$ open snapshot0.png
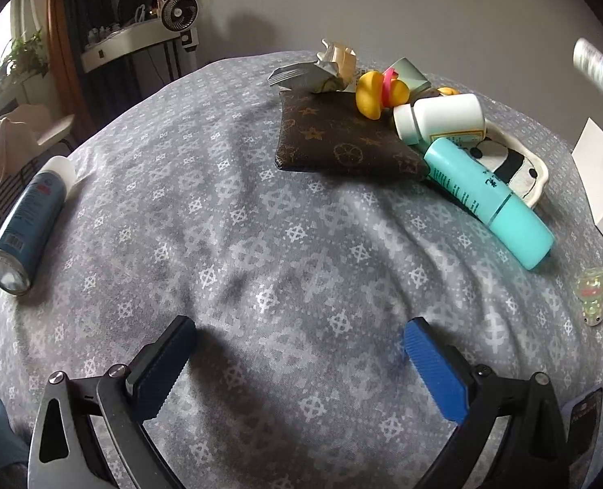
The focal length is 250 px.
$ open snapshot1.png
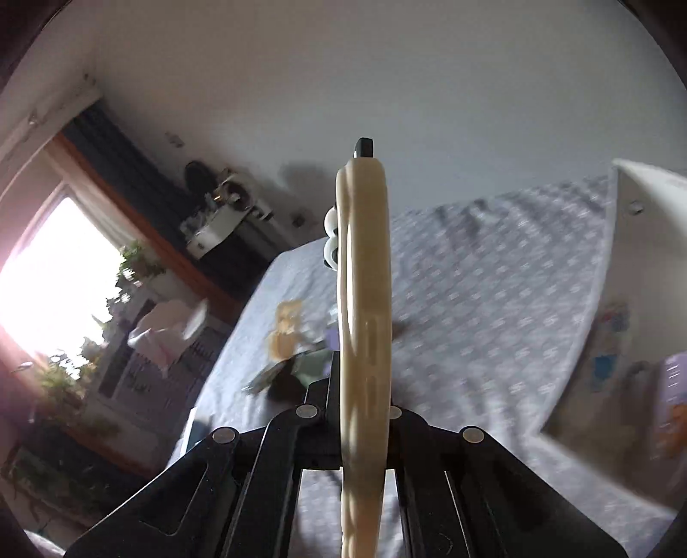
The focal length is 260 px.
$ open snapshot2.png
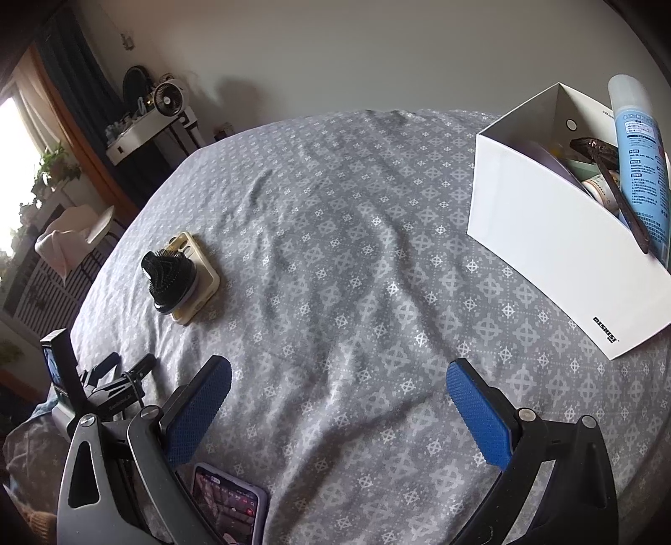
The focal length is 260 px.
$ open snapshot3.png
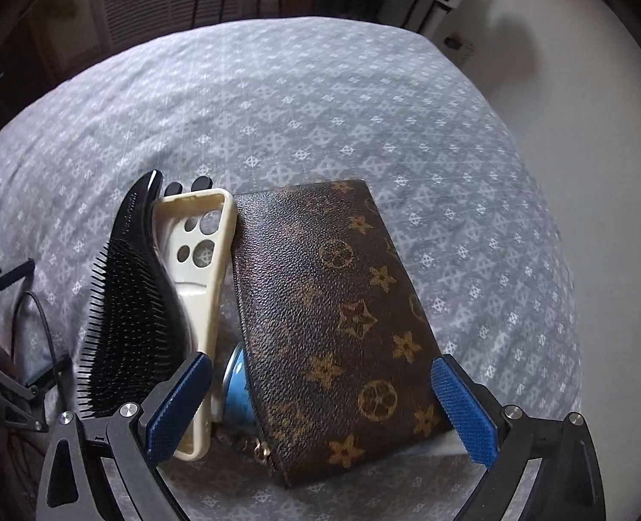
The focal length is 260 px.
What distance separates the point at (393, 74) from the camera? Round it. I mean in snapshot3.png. 30cm
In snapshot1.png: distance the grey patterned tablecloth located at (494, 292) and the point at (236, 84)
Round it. 117cm
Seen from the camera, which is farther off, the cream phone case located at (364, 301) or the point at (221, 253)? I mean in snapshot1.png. The point at (221, 253)
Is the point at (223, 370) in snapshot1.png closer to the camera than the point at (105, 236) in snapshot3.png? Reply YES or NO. NO
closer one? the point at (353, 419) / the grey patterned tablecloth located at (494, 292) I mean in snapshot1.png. The point at (353, 419)
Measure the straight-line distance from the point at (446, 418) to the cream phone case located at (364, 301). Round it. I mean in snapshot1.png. 24cm
